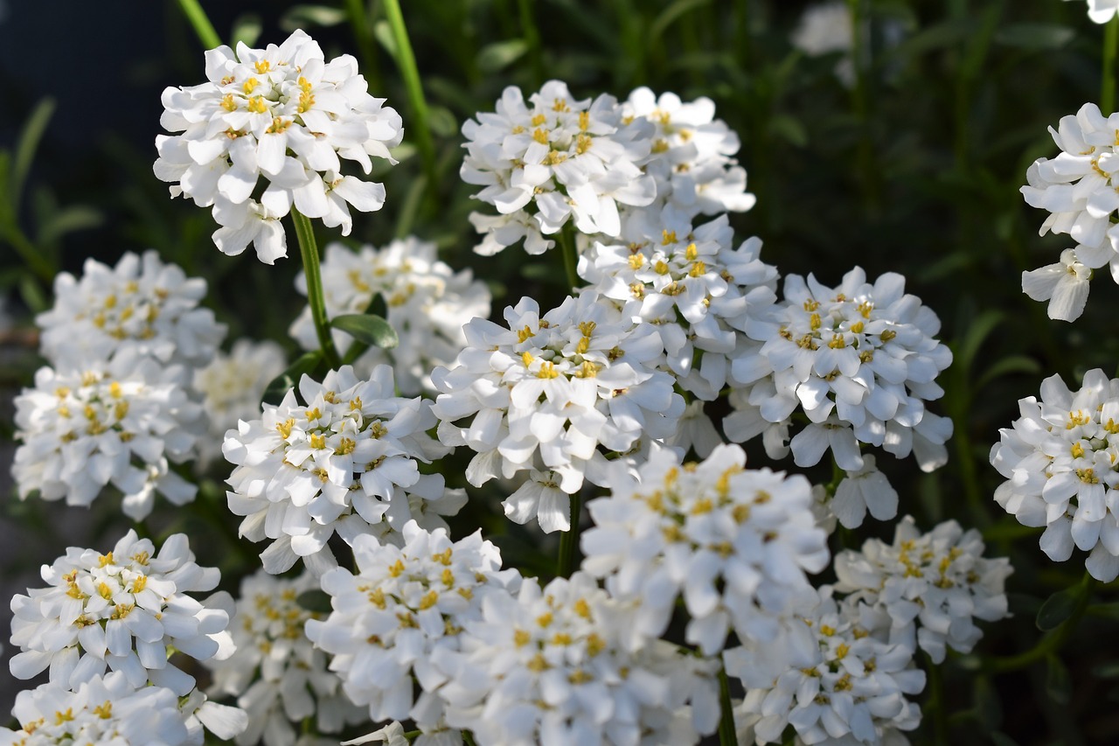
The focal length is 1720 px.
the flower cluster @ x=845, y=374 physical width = 3.7 centimeters
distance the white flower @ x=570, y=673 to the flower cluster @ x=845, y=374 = 7.1 centimeters
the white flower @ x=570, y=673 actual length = 4.0 centimeters
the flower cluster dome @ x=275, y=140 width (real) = 3.9 centimeters
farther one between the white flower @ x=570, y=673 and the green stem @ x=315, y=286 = the green stem
